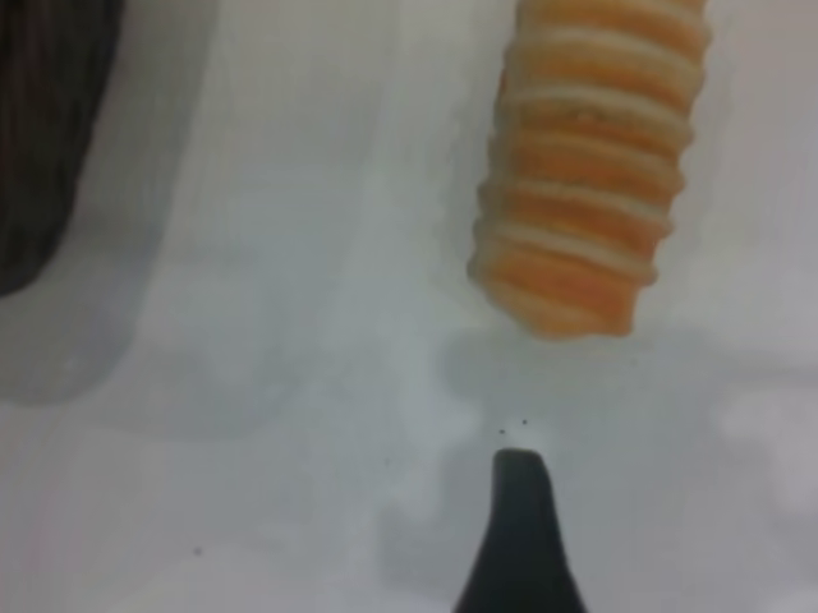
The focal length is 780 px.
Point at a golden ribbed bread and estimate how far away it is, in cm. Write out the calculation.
Position in the image: (603, 75)
Edge pixels: (491, 144), (683, 179)
Apparent span = √((683 − 491)² + (179 − 144)²) = 195 px
Physical span ≈ 6.2 cm
Distance from the camera = focal length × physical span ÷ apparent span = 780 × 6.2 ÷ 195 = 24.8 cm
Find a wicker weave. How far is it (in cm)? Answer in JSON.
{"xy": [58, 44], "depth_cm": 20.9}
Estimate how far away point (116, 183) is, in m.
0.280
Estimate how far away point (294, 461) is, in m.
0.266
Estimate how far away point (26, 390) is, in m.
0.271
